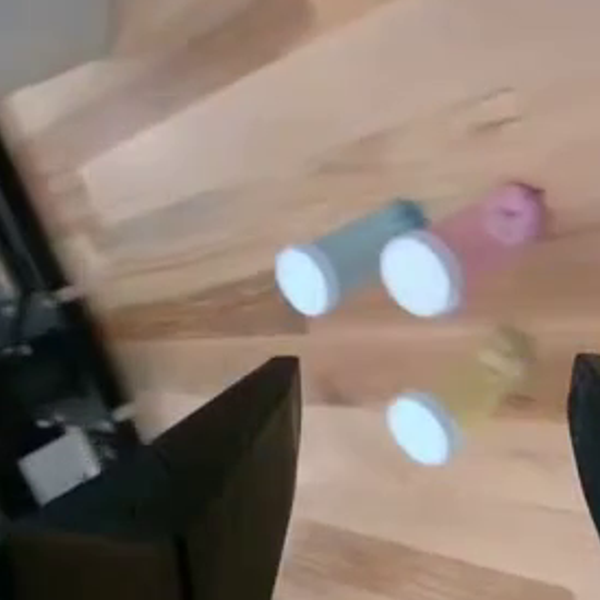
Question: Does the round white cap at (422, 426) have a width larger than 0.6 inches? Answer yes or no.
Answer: yes

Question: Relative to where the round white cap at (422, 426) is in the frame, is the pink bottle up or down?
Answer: up

